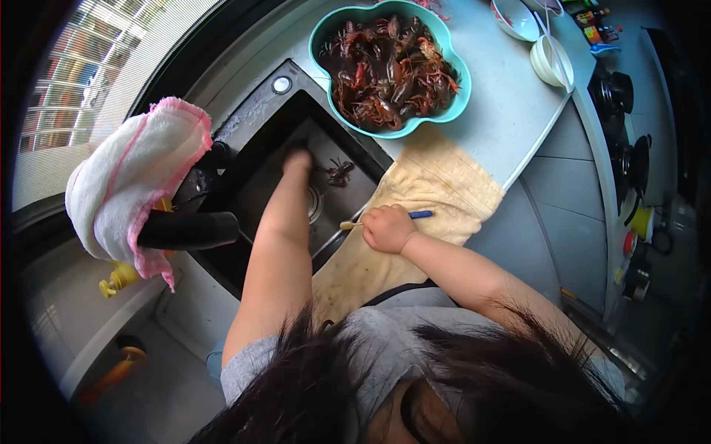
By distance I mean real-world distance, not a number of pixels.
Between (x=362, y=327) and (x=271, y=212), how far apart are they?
8.83 inches

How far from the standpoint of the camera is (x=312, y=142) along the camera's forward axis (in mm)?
599

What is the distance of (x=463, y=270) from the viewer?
29.6 cm

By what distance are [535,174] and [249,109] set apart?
160.3 centimetres

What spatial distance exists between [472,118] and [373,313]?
41.7 centimetres

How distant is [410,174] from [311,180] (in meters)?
0.299

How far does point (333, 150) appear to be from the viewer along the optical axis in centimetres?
59.4

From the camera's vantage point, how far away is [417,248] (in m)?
0.376

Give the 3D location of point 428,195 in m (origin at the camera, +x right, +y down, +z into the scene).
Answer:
(0.124, -0.033, 0.427)

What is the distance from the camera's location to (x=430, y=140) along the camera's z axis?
1.345ft

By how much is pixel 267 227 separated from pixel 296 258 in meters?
0.065

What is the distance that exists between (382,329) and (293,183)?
0.969 feet

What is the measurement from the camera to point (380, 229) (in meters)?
0.398

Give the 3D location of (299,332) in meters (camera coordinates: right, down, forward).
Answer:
(-0.043, 0.080, 0.135)

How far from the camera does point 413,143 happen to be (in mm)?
408

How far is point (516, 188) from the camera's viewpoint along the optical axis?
4.452 ft

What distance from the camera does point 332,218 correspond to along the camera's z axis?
2.439 ft

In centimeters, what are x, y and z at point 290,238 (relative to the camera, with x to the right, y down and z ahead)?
(-10.5, 3.8, 31.7)
